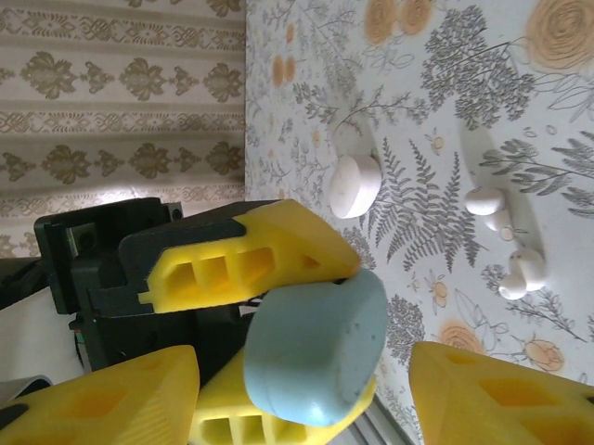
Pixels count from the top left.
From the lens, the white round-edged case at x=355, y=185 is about 0.290 metres away.
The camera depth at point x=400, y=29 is 0.257 metres.
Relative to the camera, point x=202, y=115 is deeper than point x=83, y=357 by 0.543 metres.
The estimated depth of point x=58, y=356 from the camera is 0.121 metres.
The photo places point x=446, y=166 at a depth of 0.233 metres.
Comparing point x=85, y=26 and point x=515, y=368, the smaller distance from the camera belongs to point x=515, y=368.
